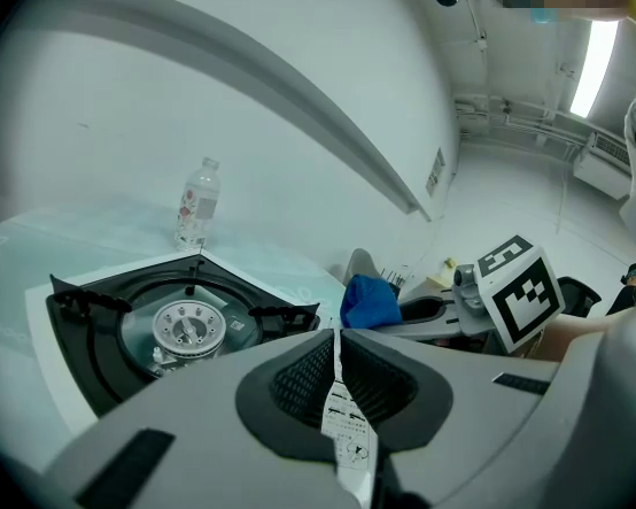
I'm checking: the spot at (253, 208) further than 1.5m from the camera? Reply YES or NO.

NO

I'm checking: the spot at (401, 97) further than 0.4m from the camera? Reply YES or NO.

YES

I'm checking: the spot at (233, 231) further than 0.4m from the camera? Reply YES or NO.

YES

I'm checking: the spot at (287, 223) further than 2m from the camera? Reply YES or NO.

NO

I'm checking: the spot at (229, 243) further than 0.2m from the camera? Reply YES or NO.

YES

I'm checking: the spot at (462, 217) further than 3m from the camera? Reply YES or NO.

NO

